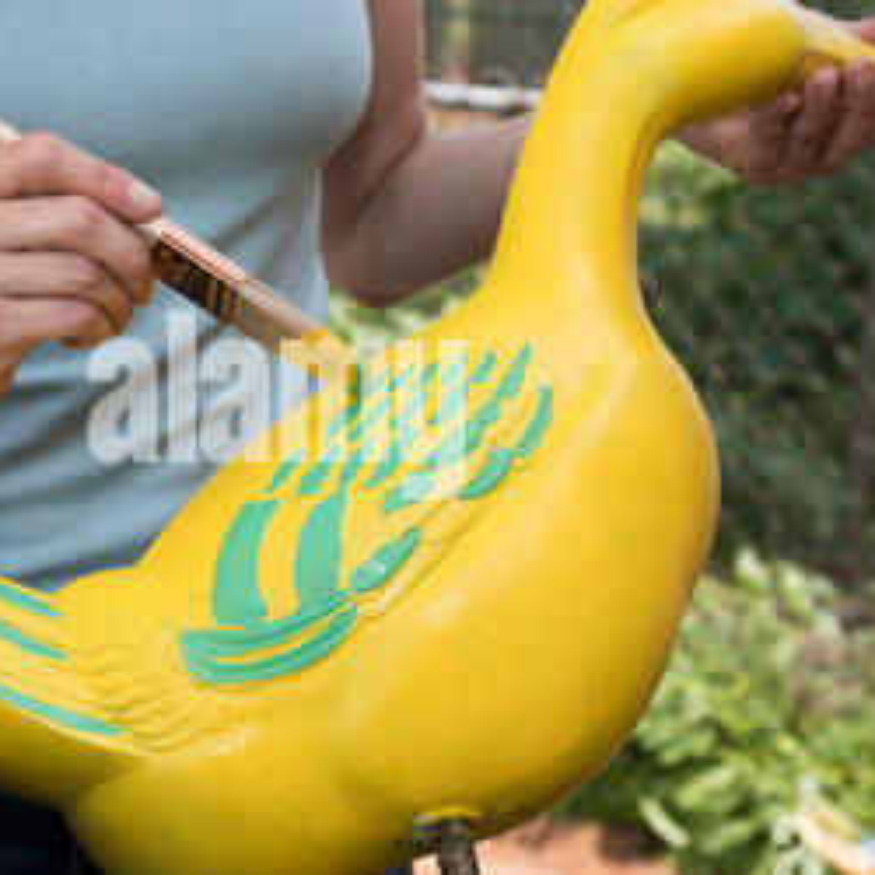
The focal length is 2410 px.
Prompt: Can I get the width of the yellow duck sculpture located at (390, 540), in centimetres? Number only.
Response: 18.0

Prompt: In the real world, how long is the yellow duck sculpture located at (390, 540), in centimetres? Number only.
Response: 43.3

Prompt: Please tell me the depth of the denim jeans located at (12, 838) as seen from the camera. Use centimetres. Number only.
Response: 106.2

